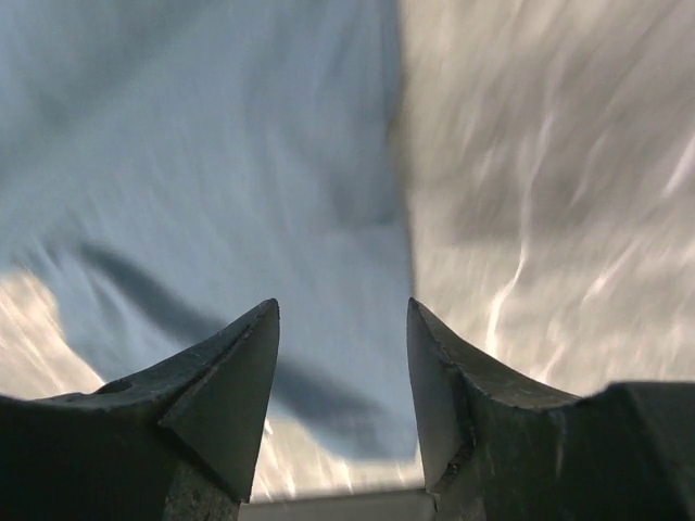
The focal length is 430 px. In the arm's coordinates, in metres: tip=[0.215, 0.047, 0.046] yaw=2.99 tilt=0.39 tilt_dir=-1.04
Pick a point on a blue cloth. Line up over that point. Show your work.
Blue cloth: pixel (197, 173)
Going straight down, the gripper lands at: (368, 253)
Gap right in the image ≈ -0.073 m
Gap up in the image ≈ 0.029 m
Image right, in the arm's axes = (cos(yaw), sin(yaw)) = (cos(2.99), sin(2.99)) = (-0.989, 0.151)
Image up, in the arm's axes = (-sin(yaw), cos(yaw)) = (-0.151, -0.989)
Move = gap right × image right + gap up × image up = -0.073 × (-0.989, 0.151) + 0.029 × (-0.151, -0.989) = (0.068, -0.040) m
Goal = tip + move = (0.215, 0.047) + (0.068, -0.040) = (0.283, 0.007) m
Length of the move = √(0.068² + (-0.040)²) = 0.079 m
Already lined up (within 0.02 m)? 0.079 ≥ 0.02, so no
